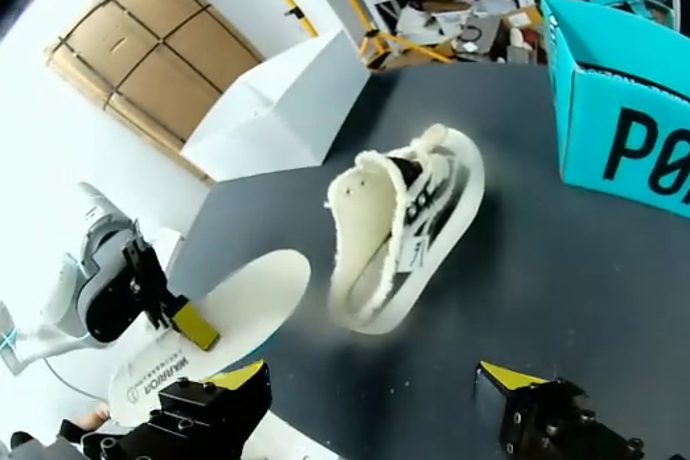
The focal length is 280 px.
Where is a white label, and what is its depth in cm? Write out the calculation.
Position in the image: (415, 247)
Opposite edges: (409, 271), (417, 237)
Apparent size = √((417 - 409)² + (271 - 237)²) = 35 px
Real size ≈ 3.2 cm
Depth = focal length · real size / apparent size = 280 · 3.2 / 35 = 25.6 cm
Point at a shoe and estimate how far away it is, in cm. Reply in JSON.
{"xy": [403, 206], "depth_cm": 21.5}
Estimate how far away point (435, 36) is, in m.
1.668
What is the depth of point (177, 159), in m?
1.039
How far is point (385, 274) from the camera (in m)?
0.247
